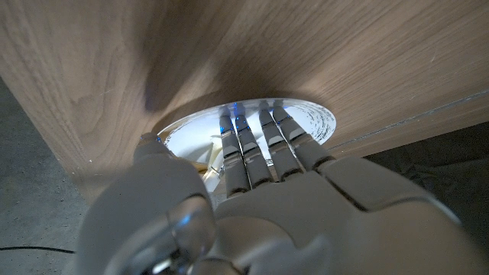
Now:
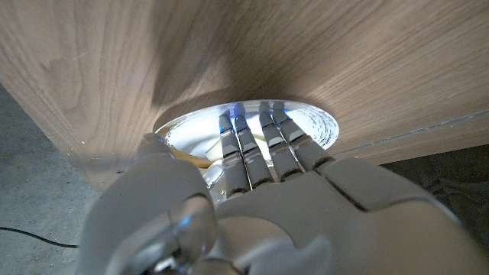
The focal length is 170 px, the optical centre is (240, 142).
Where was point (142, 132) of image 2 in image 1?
hidden
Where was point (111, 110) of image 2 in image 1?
[123, 131]
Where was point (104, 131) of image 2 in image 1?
[113, 149]
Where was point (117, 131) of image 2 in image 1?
[125, 148]
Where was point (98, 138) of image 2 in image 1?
[106, 156]
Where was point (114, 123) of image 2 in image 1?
[124, 141]
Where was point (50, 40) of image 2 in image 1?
[83, 83]
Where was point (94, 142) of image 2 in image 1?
[101, 160]
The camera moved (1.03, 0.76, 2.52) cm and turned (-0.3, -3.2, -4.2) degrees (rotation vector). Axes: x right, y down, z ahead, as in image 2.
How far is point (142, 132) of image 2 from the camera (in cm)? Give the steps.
In image 1: hidden, so can't triangulate
Estimated depth: about 20.3 cm
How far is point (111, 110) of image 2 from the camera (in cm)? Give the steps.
In image 1: (123, 131)
Lens distortion: small
Corrected for the turn = (123, 131) rotated by (0.3, 3.2, 4.2) degrees = (138, 123)
Disparity in x = 138 - 111 = 27 px
Pixels from centre = 138 - 240 = -102 px
Depth = (focal length * move right - pixels from centre * move ahead) / disparity = (170 * 1.03 - (-102) * 2.52) / 27 = (175.1 - (-257.04)) / 27 = 432.14 / 27 = 16.0 cm
